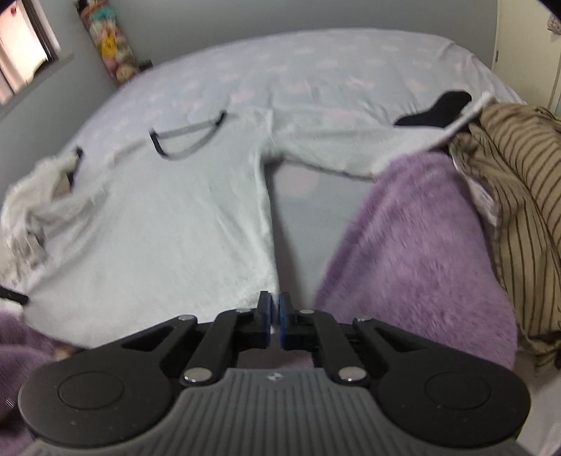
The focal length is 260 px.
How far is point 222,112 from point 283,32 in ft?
4.606

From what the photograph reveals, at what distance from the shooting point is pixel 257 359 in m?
0.231

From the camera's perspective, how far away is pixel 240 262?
0.324m

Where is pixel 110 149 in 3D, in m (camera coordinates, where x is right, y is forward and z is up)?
(-0.482, 0.613, 0.246)

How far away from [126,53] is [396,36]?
1987mm

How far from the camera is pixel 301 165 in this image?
0.402 metres

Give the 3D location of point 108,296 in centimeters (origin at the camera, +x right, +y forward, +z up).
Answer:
(-26.5, 34.0, -9.7)

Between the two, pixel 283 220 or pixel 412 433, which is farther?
pixel 283 220

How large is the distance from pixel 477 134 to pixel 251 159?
0.351 metres

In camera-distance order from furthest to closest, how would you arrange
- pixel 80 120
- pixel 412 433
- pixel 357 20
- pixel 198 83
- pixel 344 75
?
pixel 80 120, pixel 357 20, pixel 198 83, pixel 344 75, pixel 412 433

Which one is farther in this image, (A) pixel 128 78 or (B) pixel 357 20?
(A) pixel 128 78

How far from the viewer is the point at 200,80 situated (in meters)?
0.738

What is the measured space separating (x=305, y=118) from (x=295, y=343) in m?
0.481

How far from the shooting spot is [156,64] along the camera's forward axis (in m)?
1.673

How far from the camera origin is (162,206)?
416 millimetres

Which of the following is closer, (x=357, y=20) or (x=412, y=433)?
(x=412, y=433)

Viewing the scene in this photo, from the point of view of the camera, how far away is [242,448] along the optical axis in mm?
34

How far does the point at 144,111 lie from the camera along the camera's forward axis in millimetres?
708

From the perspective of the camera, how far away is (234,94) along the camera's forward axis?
61.3 cm

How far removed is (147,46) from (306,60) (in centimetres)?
175.1

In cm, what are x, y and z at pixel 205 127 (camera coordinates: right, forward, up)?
(-15.8, 53.3, 24.0)

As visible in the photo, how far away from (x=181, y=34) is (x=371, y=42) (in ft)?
5.055

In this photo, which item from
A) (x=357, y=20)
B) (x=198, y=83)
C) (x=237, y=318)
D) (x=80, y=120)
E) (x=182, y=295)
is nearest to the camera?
(x=237, y=318)
